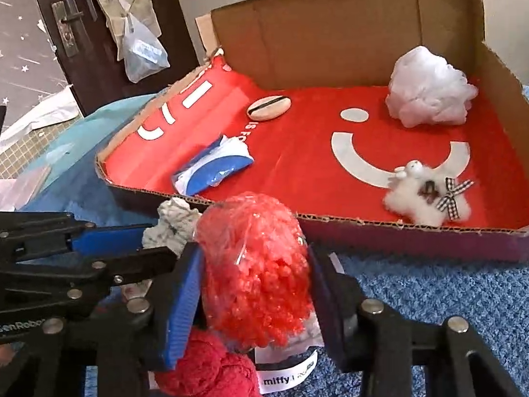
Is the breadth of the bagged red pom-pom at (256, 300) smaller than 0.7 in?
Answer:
no
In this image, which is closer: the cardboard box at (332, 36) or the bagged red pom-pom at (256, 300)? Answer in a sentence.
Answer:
Pretty sure it's the bagged red pom-pom.
